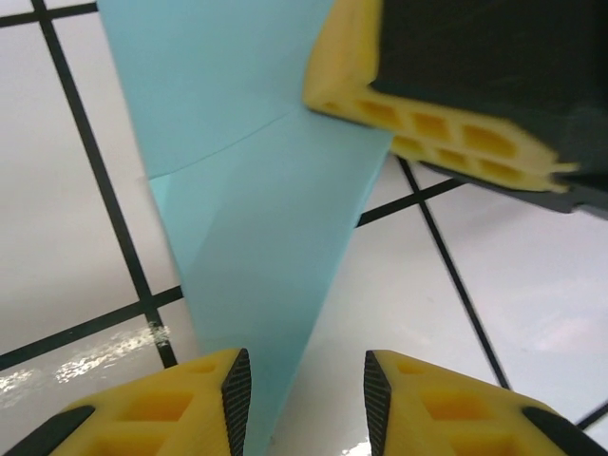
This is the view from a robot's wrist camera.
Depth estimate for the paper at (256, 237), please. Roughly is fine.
The paper at (256, 237) sits about 5 inches away.
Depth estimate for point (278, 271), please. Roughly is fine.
Point (278, 271) sits about 5 inches away.
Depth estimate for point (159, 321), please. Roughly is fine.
Point (159, 321) sits about 4 inches away.
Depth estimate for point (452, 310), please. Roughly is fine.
Point (452, 310) sits about 5 inches away.
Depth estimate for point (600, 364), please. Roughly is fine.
Point (600, 364) sits about 6 inches away.
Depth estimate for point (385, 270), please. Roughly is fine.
Point (385, 270) sits about 5 inches away.
